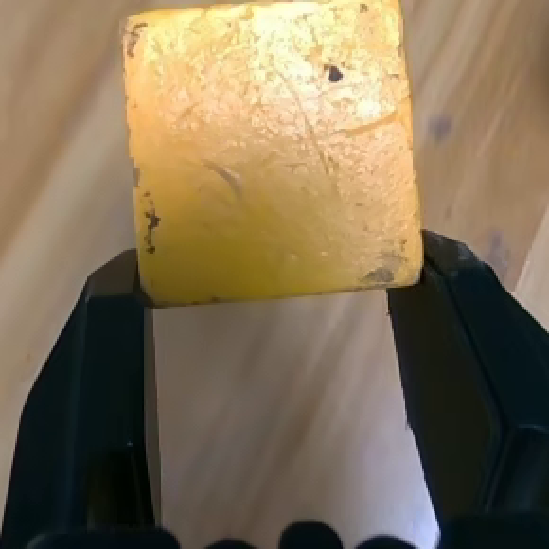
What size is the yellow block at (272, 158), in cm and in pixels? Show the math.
Physical size ~ 3.9 cm
Endpoints: (259, 2), (284, 296)
Apparent size = sqrt((284 - 259)**2 + (296 - 2)**2) = 295 px
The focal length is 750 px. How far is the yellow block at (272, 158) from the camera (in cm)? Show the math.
Distance from the camera = focal length * physical size / apparent size = 750 * 3.9 / 295 = 9.9 cm
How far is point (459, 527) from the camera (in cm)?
6.1
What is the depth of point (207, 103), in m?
0.098
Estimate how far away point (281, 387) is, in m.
0.202
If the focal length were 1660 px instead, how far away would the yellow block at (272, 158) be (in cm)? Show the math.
Distance from the camera = focal length * physical size / apparent size = 1660 * 3.9 / 295 = 21.9 cm
